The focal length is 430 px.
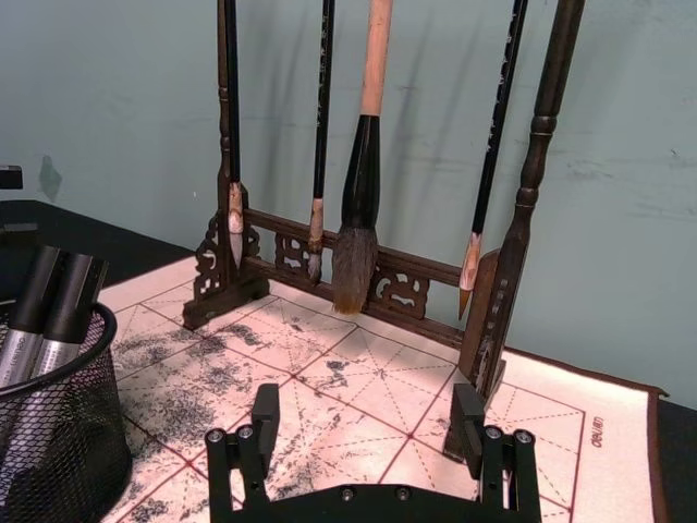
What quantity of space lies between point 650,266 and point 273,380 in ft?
1.00

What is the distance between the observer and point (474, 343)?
0.28 m

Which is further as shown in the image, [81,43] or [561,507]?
[81,43]

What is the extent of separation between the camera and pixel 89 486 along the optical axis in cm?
21.2

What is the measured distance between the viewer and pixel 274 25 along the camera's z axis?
0.43 m

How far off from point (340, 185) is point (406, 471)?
0.28 m

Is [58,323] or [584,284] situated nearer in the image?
[58,323]

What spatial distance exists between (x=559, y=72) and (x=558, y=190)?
0.470 feet

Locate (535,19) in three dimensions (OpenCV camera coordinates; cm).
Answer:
(14.4, -18.4, 32.2)

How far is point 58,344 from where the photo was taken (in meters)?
0.21

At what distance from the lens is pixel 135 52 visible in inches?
20.94

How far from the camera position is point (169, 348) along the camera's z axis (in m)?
0.36

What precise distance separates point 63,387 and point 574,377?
1.183 ft

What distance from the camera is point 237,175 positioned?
1.187ft

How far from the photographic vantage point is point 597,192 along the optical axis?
333mm

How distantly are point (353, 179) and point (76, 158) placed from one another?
0.57m

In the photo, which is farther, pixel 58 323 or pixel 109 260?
pixel 109 260

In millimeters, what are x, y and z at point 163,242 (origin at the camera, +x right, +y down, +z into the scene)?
(-251, -27, 591)

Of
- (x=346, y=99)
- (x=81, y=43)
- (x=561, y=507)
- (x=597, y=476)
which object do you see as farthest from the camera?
(x=81, y=43)

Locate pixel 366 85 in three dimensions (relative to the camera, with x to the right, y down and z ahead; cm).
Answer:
(1.3, -10.9, 26.5)

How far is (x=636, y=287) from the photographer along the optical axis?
0.34 meters

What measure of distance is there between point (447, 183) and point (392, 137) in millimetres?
67

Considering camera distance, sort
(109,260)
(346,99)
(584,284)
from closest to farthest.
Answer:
(584,284) → (346,99) → (109,260)
